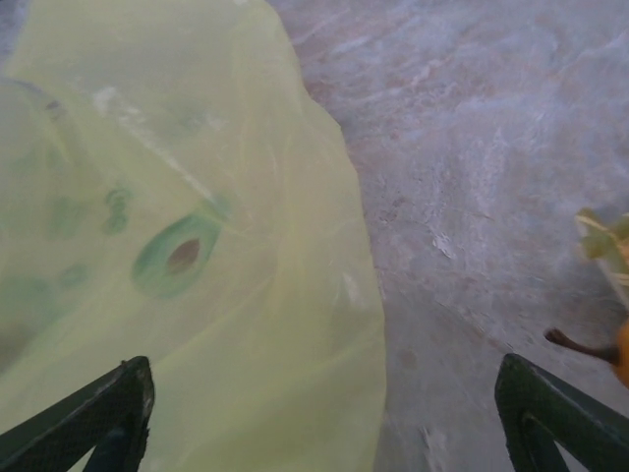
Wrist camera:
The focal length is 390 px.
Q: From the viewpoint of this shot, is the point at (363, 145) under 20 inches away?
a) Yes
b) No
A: a
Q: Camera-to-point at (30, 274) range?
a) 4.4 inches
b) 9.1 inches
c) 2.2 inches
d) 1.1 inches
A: b
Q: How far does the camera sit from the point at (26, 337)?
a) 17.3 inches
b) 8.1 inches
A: b
